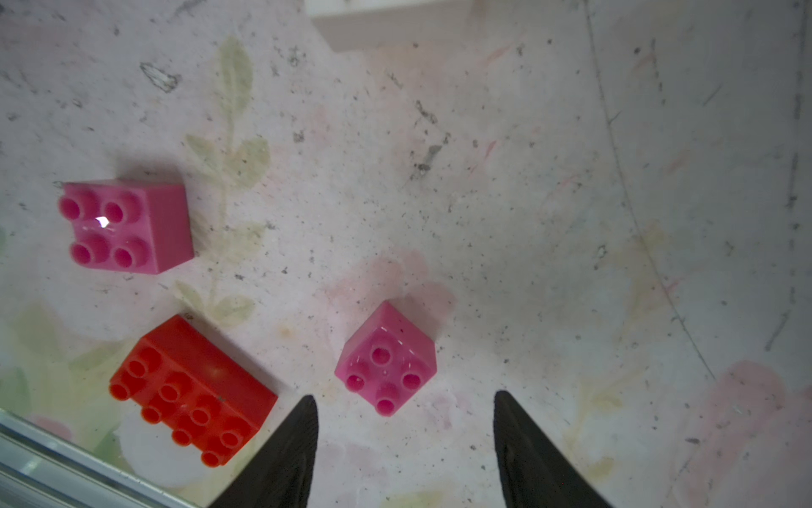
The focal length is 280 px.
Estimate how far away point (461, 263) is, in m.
0.125
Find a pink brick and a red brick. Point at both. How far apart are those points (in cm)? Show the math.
Pink brick: at (385, 356), depth ≈ 11.5 cm
Red brick: at (193, 392), depth ≈ 12.7 cm
Gap in the image plane ≈ 8.9 cm
Depth gap = 12.7 − 11.5 = 1.2 cm
Distance = √(gap in the image plane² + depth gap²) = √(8.9² + 1.2²) = 9.0 cm
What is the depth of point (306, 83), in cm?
10.9
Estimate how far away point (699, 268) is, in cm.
12.0
